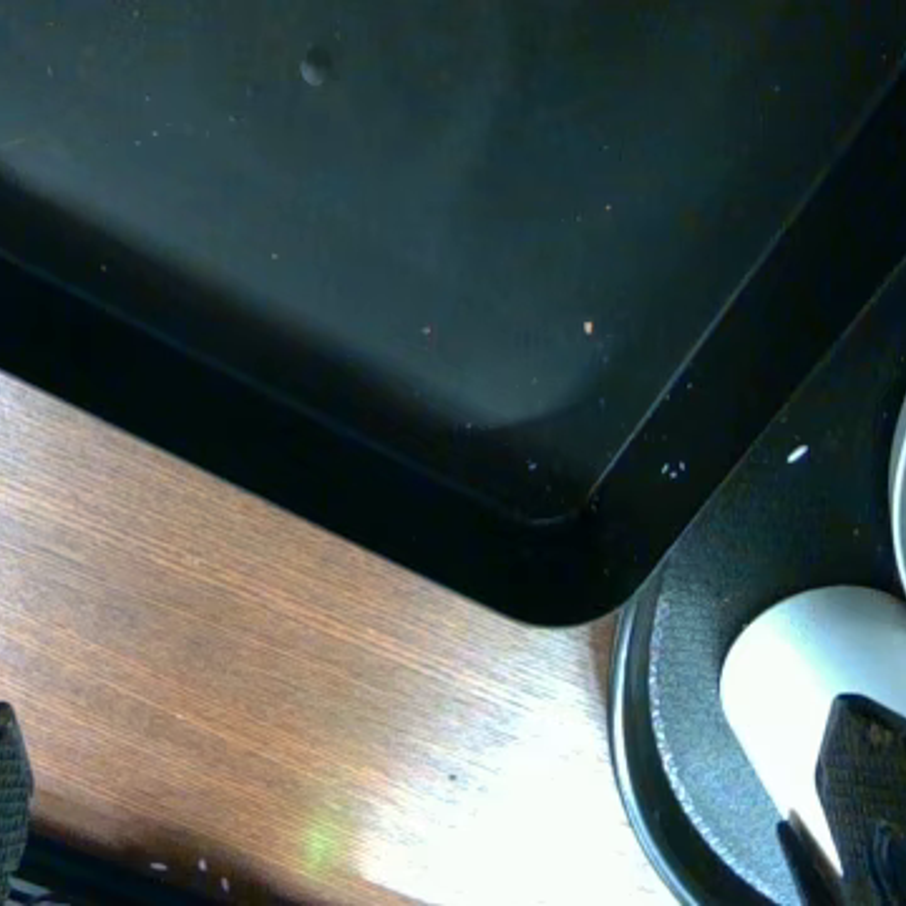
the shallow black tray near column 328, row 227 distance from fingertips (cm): 15.8
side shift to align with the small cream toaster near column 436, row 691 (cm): Small cream toaster not visible.
